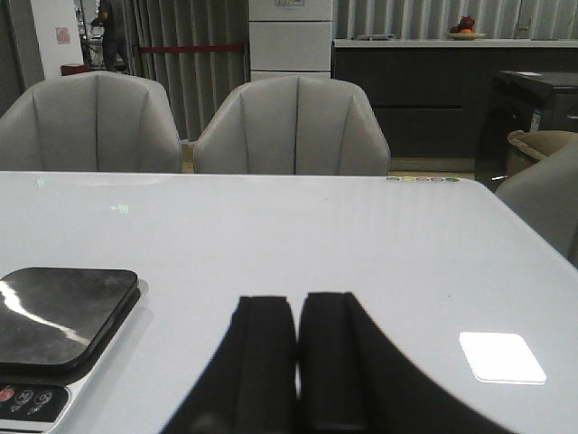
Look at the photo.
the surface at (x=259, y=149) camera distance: 1181 millimeters
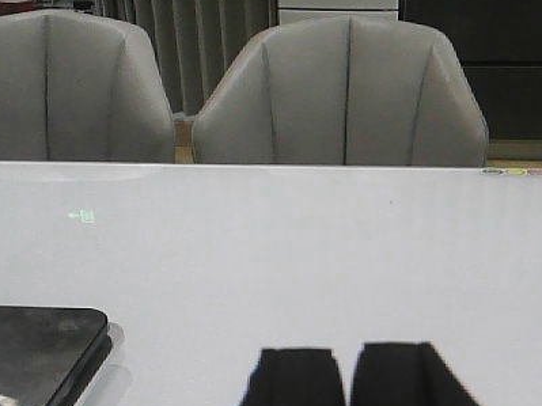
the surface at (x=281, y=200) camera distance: 781 millimeters
